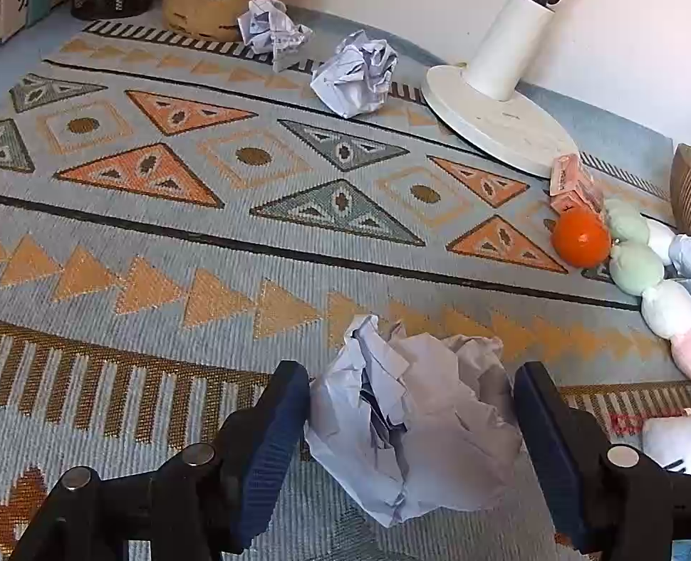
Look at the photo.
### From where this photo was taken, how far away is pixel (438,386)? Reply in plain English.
Depth: 10.4cm.

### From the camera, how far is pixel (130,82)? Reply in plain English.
22.9cm.

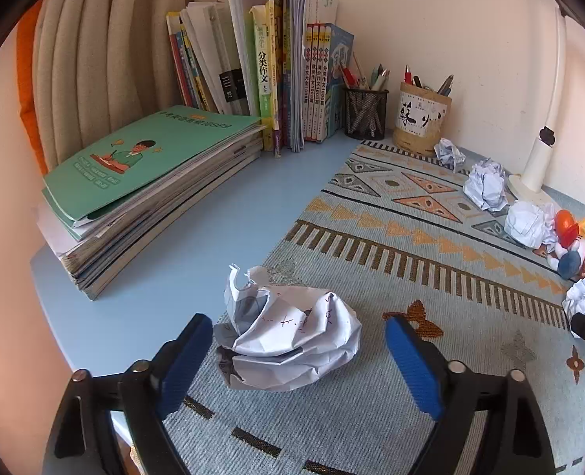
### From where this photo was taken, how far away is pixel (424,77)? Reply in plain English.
Depth: 33.4cm.

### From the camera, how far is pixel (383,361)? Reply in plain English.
11.9cm.

